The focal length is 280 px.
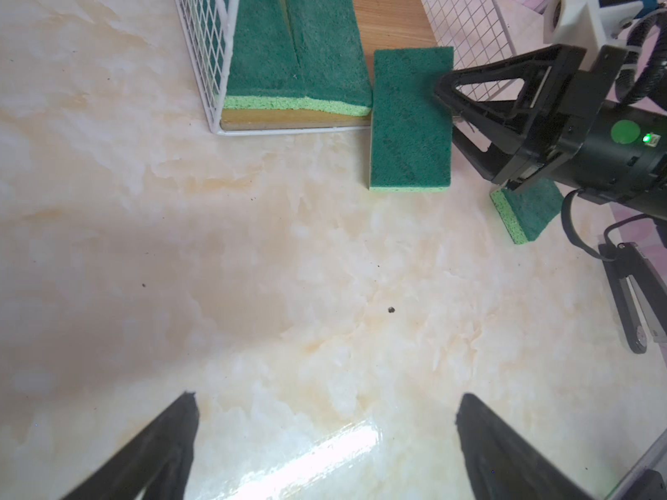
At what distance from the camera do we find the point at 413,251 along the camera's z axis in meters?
0.279

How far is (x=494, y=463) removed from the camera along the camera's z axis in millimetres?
76

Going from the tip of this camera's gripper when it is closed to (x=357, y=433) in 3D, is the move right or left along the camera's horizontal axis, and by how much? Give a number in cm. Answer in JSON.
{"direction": "right", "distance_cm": 2.2}

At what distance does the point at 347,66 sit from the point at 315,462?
29.8 centimetres

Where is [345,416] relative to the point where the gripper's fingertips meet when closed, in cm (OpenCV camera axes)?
(1.3, 6.7, 11.8)

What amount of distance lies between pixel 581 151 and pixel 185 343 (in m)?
0.293

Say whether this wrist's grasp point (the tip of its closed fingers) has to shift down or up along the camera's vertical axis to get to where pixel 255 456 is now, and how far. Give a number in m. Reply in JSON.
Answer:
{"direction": "down", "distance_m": 0.074}

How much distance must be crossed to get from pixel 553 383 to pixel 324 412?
0.292 meters

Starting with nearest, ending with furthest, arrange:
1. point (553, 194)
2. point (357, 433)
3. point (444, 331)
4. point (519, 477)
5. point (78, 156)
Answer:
point (519, 477), point (78, 156), point (357, 433), point (444, 331), point (553, 194)

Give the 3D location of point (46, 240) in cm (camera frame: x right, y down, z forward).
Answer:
(-16.4, -0.5, 15.4)

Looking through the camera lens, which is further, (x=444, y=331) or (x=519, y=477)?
(x=444, y=331)

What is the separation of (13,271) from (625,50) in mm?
368

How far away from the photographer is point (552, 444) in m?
0.309

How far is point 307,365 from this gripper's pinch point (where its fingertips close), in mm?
118

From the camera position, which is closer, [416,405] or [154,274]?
[154,274]

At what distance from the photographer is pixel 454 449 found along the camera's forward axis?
250 mm

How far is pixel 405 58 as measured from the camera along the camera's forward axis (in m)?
0.255

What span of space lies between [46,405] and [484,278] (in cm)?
36.6

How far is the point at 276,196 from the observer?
226mm

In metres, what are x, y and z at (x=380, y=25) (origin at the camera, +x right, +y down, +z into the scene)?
(0.052, -0.234, 0.314)

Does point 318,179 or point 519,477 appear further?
point 318,179

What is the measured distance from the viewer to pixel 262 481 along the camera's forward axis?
178 mm

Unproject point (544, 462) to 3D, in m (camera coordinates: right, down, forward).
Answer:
(0.048, 0.045, 0.066)

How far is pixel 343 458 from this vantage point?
0.205 m

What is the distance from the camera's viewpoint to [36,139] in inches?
6.37

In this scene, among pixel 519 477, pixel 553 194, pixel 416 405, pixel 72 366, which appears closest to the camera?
pixel 519 477

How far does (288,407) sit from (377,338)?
3.45 inches
